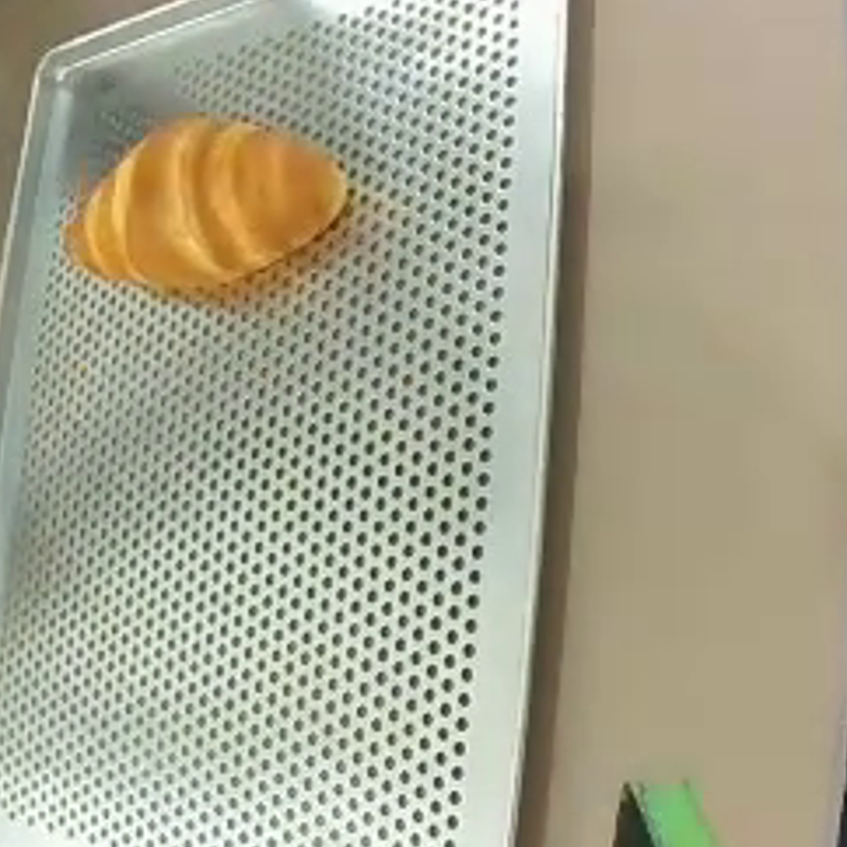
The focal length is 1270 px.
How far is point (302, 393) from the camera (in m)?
0.482
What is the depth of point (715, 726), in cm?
35.3
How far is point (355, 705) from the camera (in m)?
0.437
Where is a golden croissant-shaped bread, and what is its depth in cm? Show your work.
Pixel: (211, 194)
Opposite edges: (206, 117), (206, 288)
Apparent size = 288 - 117 = 171 px
Physical size ≈ 6.9 cm
Depth = focal length × physical size / apparent size = 1270 × 6.9 / 171 = 51.2 cm
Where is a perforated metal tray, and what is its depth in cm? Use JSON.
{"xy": [243, 614], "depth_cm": 48.0}
